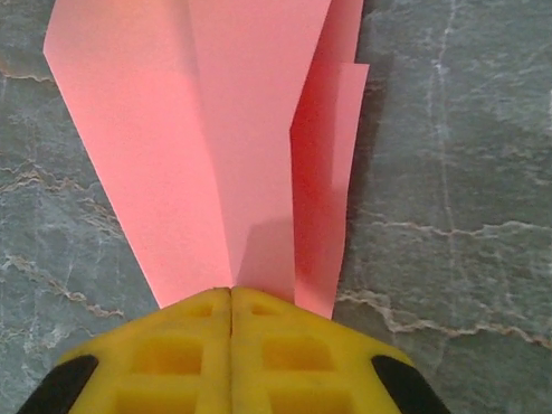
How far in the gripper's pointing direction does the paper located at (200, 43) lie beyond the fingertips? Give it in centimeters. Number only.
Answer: 4.4
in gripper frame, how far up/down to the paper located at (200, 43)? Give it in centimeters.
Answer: up 4.7
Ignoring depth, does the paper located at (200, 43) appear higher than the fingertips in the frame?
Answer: yes
